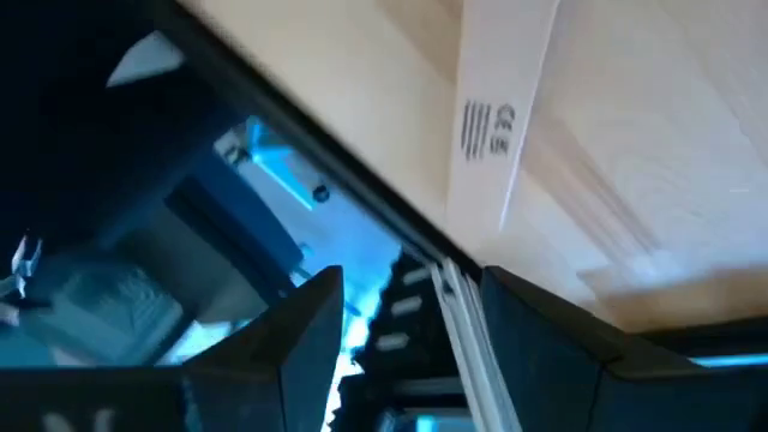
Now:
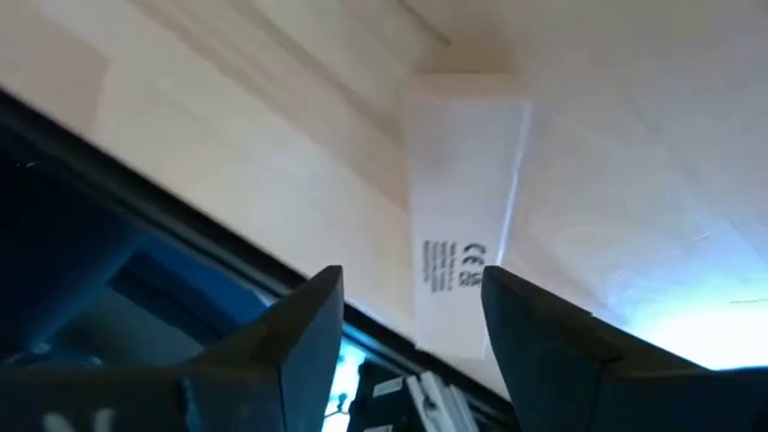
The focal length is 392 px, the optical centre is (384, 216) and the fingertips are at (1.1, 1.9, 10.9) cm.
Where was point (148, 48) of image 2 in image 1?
out of view
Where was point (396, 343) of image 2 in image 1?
[425, 228]
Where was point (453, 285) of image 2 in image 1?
[484, 153]
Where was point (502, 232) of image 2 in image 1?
[529, 102]
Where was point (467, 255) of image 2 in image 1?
[499, 118]
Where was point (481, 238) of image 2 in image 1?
[512, 100]
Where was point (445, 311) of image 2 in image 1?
[474, 184]
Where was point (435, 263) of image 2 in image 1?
[471, 128]
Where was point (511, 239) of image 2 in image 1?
[535, 111]
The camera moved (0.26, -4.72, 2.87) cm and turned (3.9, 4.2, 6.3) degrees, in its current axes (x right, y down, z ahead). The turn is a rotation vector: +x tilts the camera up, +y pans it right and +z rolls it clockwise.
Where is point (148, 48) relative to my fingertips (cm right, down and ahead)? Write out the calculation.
Same point in image 1: out of view, so can't triangulate
Depth by eye ≈ 12.8 cm
Right of the camera = (x − centre x) × depth / focal length = (148 − 384) × 12.8 / 392 = -7.7 cm
Down from the camera = (y − centre y) × depth / focal length = (48 − 216) × 12.8 / 392 = -5.5 cm
Offset = (right, down, depth) − fingertips = (-7.7, -5.5, 12.8) − (1.1, 1.9, 10.9) = (-8.8, -7.4, 1.9) cm
Between the fingers? no
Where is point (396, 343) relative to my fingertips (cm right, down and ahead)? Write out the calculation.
Same point in image 1: (425, 228)
Lens distortion: small
Corrected for the turn = (425, 228) rotated by (-3.9, -4.2, -6.3) degrees = (399, 252)
Disparity in y = 252 − 343 = -91 px
Pixels from centre = 252 − 216 = 36 px
Depth = (focal length × move down − pixels from centre × move ahead) / disparity = (392 × (-4.72) − 36 × 2.87) / (-91) = (-1850.24 − 103.32) / (-91) = -1953.56 / (-91) = 21.5 cm
Right of the camera = (x − centre x) × depth / focal length = (396 − 384) × 21.5 / 392 = 0.7 cm
Down from the camera = (y − centre y) × depth / focal length = (343 − 216) × 21.5 / 392 = 7.0 cm
Offset = (right, down, depth) − fingertips = (0.7, 7.0, 21.5) − (1.1, 1.9, 10.9) = (-0.4, 5.1, 10.6) cm
Between the fingers? no
